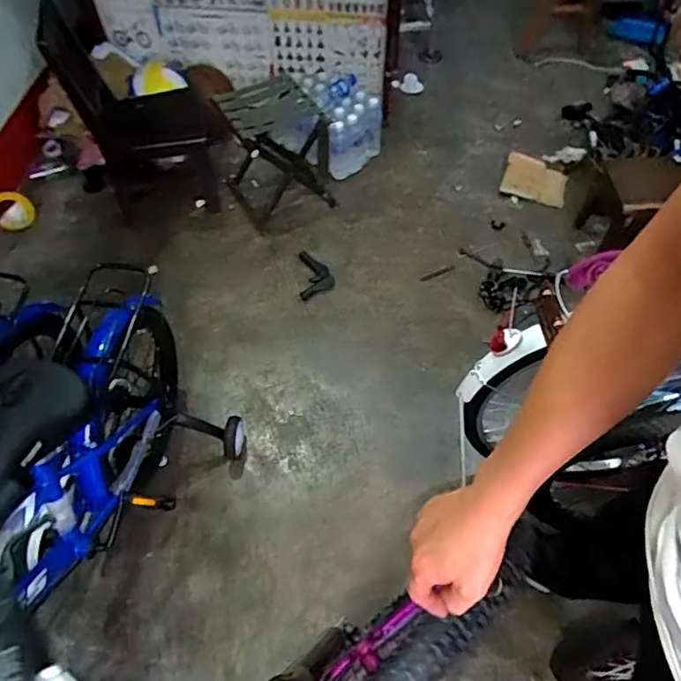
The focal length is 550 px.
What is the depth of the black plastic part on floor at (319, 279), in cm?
175.0
